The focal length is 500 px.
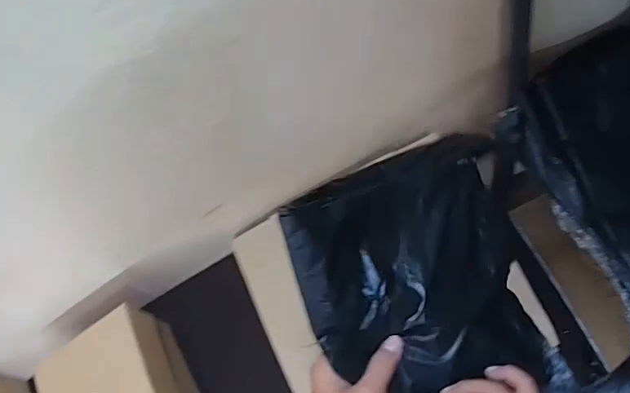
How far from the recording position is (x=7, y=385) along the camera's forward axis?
755 mm

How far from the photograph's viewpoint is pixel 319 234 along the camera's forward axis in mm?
356

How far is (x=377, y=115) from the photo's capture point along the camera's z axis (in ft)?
2.278

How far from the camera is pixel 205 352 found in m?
0.764

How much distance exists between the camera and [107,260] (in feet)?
2.193

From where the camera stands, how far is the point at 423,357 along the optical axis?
394 mm

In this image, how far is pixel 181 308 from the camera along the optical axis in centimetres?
78.5

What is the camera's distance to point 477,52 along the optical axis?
632mm

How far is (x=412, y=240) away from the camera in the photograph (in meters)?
0.423
